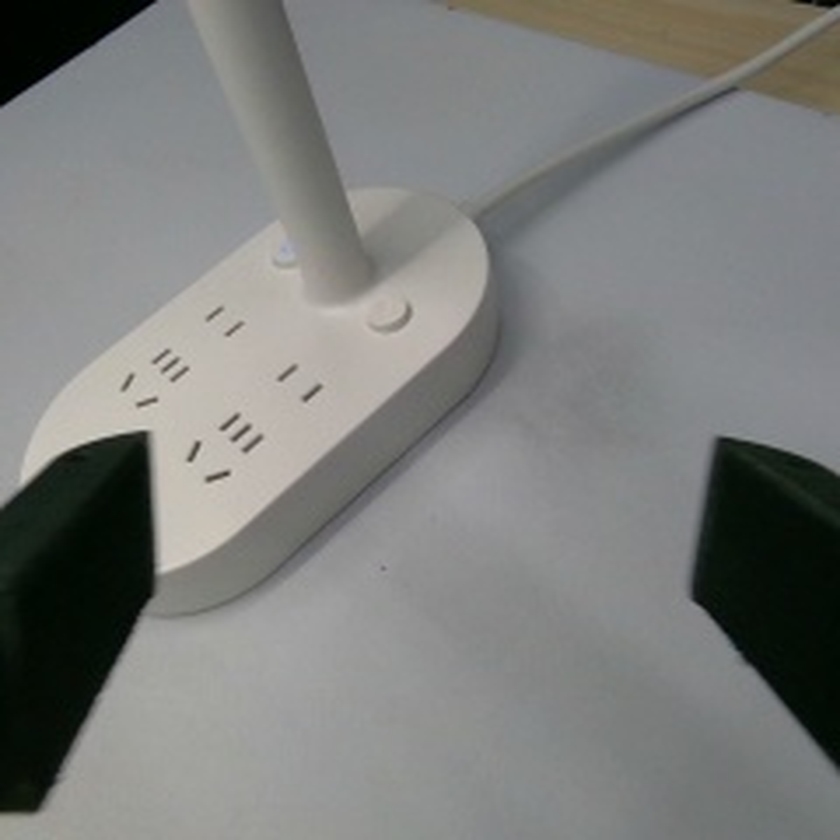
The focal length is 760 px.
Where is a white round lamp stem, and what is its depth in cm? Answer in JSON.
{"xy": [330, 257], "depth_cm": 24.1}
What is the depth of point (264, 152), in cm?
20.9
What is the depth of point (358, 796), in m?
0.196
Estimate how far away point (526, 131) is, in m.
0.331
